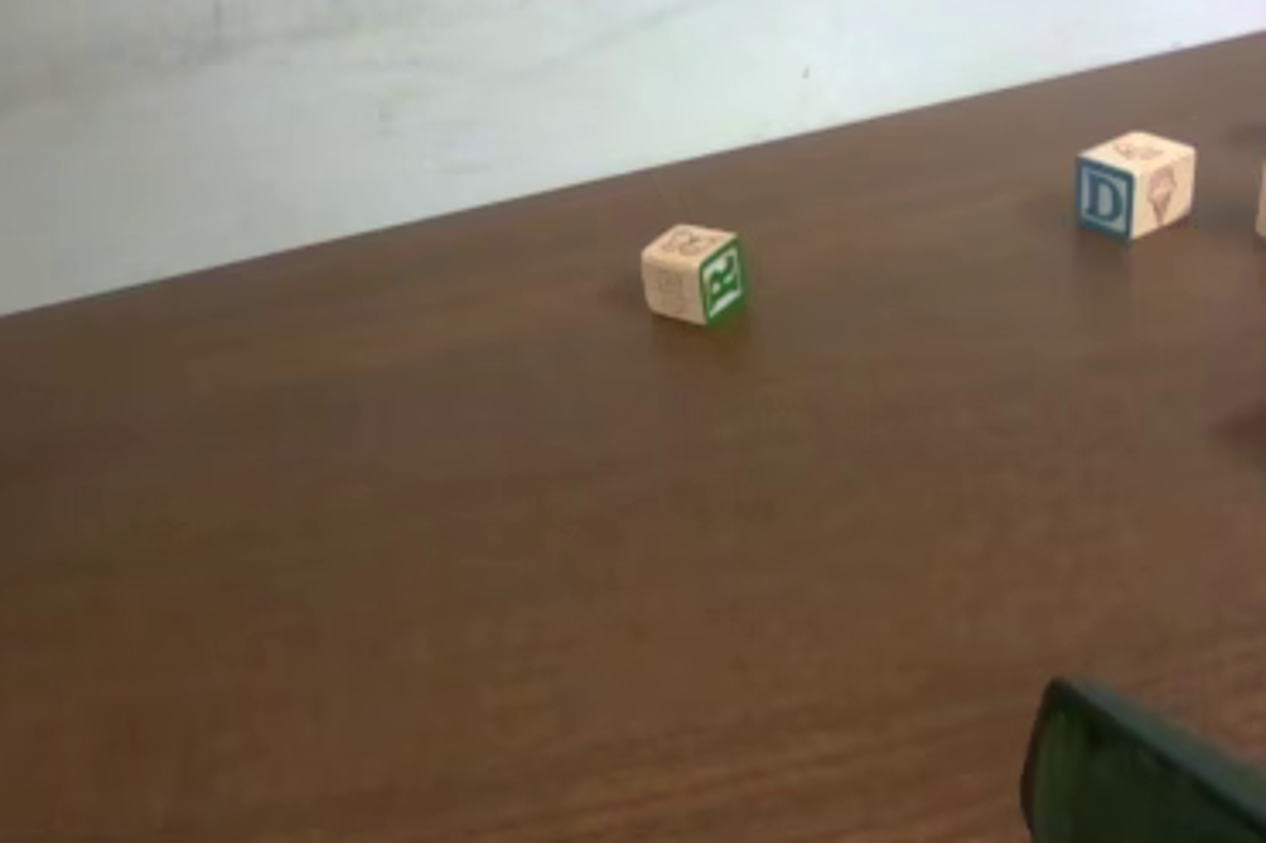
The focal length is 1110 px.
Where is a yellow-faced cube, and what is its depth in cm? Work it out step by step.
Position in the image: (697, 254)
Edge pixels: (643, 274), (745, 274)
Size in the image = 745 − 643 = 102 px
True size ≈ 4.3 cm
Distance from the camera = focal length × true size ÷ size in the image = 1110 × 4.3 ÷ 102 = 46.8 cm
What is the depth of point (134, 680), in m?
0.361
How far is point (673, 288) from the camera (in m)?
0.463
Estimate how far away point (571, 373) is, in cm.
45.6
